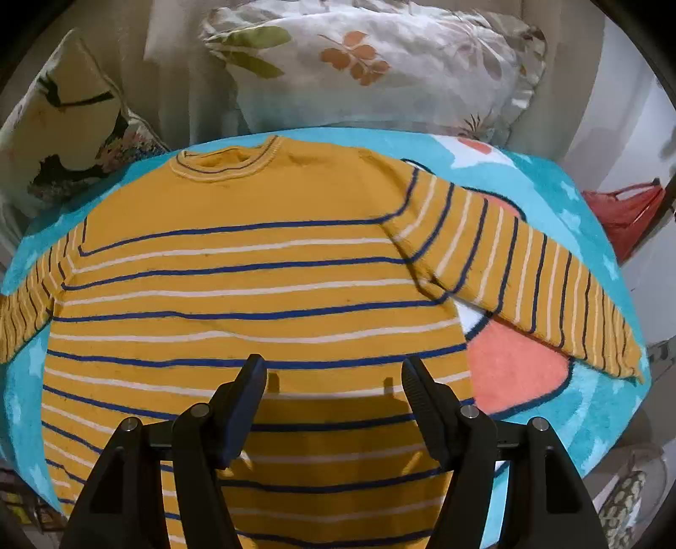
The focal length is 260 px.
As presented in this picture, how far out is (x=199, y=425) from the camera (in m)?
0.065

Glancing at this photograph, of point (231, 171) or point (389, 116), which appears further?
point (389, 116)

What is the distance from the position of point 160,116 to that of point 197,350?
1.206 feet

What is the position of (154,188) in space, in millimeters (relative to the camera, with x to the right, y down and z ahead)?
(-210, -120, 237)

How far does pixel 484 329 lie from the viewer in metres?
0.187

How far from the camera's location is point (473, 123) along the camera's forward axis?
11.74 inches

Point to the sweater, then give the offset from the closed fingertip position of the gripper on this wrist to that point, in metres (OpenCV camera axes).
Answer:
[254, 270], offset (-0.062, -0.051, 0.068)

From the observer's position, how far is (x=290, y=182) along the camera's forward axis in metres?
0.243

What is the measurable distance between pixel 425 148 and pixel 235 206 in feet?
0.834

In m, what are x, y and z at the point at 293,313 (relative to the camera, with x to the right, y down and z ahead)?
(-0.028, 0.017, 0.182)

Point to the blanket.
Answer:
(583, 389)

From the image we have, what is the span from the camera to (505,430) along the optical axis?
0.212 feet

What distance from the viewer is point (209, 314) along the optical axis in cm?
17.8

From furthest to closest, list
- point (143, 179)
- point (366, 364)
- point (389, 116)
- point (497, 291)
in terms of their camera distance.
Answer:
point (389, 116) > point (143, 179) > point (497, 291) > point (366, 364)

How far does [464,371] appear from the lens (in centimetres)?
16.4

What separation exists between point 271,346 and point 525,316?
21.4 centimetres

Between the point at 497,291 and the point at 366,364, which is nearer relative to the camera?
the point at 366,364

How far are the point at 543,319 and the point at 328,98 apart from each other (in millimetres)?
342

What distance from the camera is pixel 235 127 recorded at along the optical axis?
31.2cm
